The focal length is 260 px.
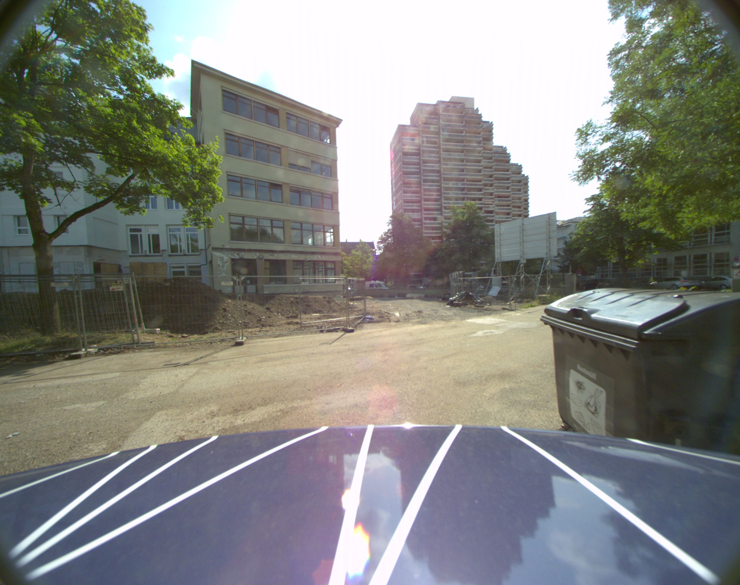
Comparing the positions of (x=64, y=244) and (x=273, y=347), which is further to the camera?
(x=64, y=244)

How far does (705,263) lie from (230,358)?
57.0m

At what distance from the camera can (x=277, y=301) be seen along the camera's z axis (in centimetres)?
1596

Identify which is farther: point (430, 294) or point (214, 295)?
point (430, 294)

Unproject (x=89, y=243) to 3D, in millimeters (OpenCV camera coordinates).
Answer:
(-25605, -4707, 23567)

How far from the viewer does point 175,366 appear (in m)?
6.02

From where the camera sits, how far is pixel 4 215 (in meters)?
22.6

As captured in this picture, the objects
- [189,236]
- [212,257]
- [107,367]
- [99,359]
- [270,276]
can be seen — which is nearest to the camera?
[107,367]

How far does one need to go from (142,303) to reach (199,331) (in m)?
2.87

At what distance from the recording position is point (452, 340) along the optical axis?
319 inches

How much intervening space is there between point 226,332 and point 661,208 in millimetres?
14361

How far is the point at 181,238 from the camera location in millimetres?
34373

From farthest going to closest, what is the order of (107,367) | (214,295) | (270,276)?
(270,276) > (214,295) > (107,367)

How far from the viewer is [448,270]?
180ft

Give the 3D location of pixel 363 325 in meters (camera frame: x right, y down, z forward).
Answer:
(-0.35, 1.31, 11.34)

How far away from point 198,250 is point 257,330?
23.5m

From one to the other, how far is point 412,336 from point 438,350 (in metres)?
1.97

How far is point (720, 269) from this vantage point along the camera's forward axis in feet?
102

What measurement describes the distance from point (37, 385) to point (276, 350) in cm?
435

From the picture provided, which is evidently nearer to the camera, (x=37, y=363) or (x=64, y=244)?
(x=37, y=363)

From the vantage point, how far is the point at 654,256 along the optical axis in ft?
102

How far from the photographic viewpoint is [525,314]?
14116 mm

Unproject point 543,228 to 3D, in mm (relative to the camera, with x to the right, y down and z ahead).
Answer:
(13757, -5328, 20747)
